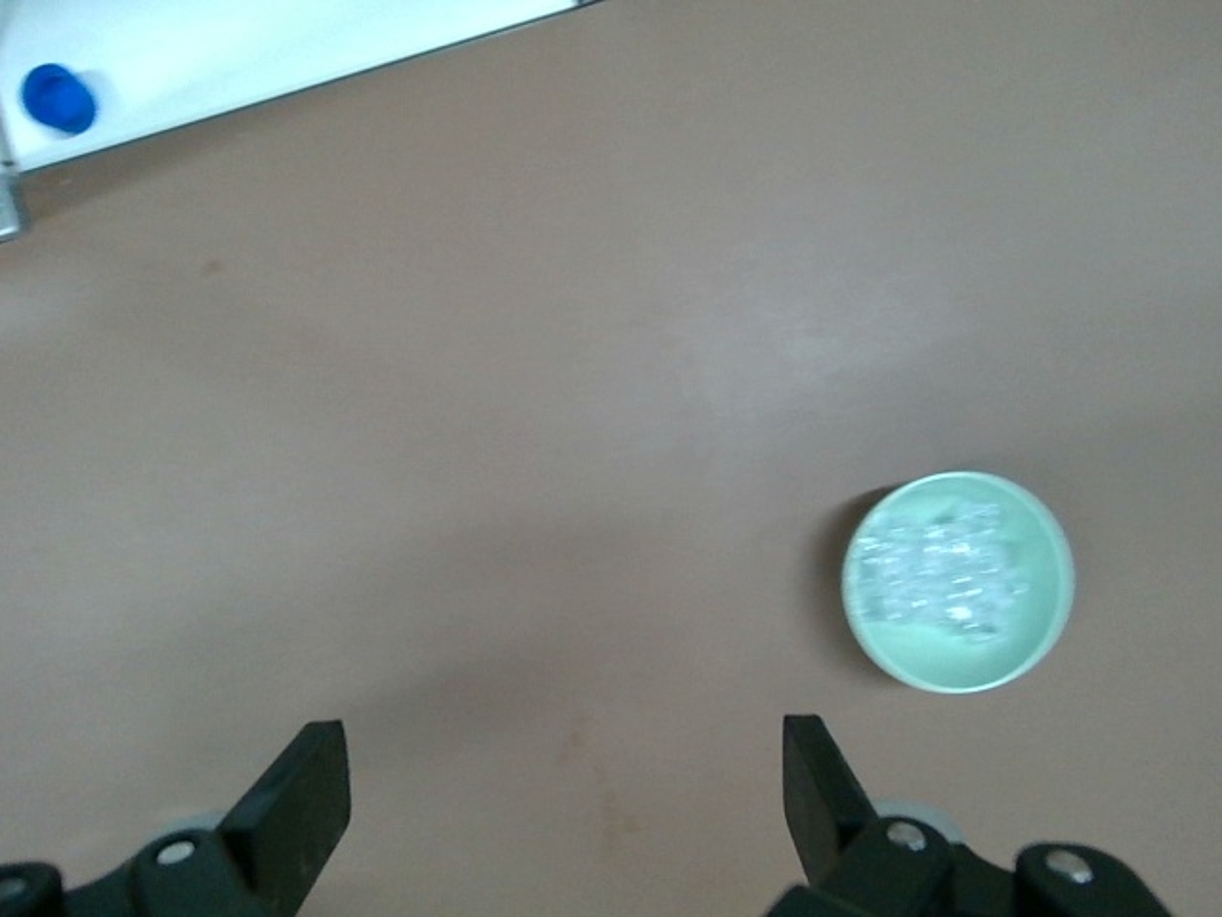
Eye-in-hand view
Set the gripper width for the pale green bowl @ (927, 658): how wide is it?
13.9 centimeters
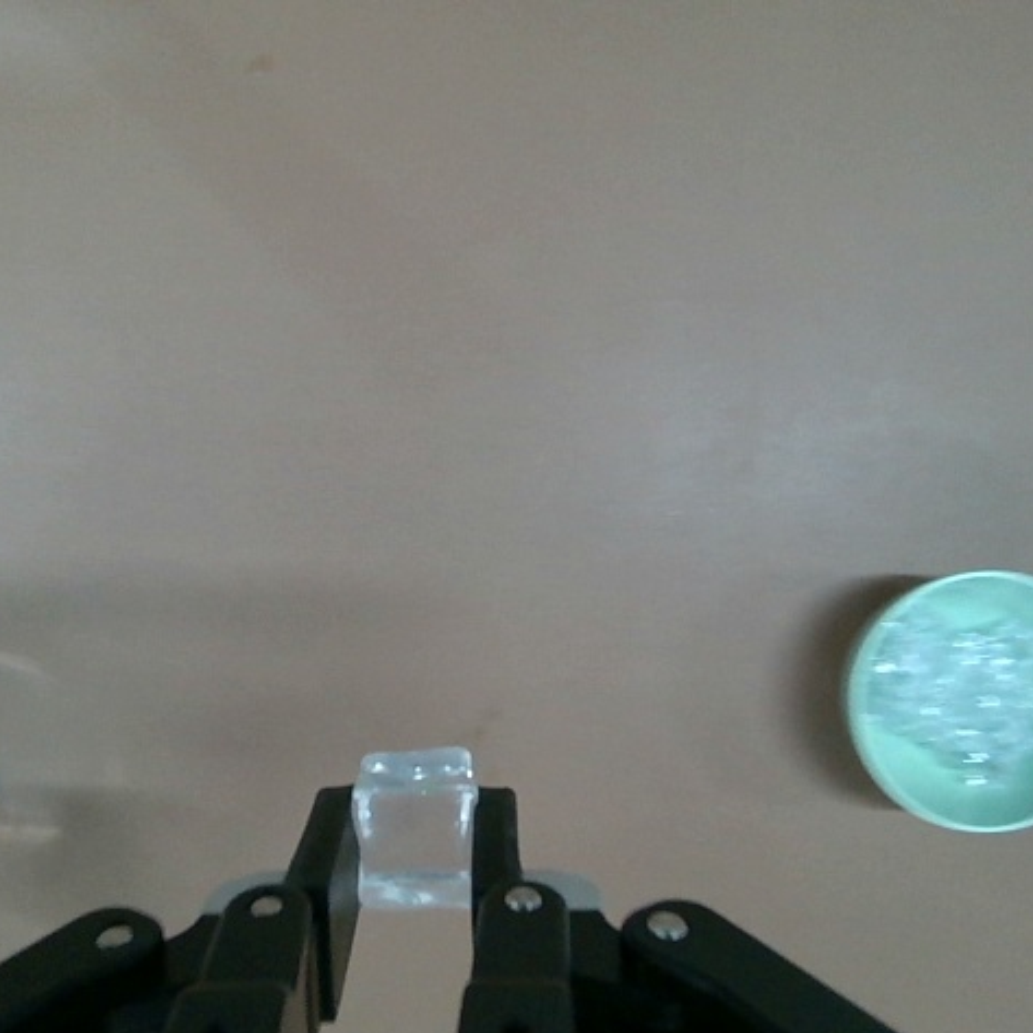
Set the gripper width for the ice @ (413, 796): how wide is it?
2.0 centimeters
